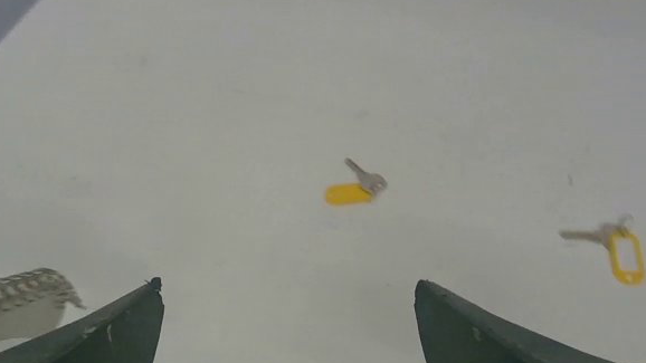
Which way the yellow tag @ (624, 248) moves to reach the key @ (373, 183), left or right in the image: left.
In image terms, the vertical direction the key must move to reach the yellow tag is down.
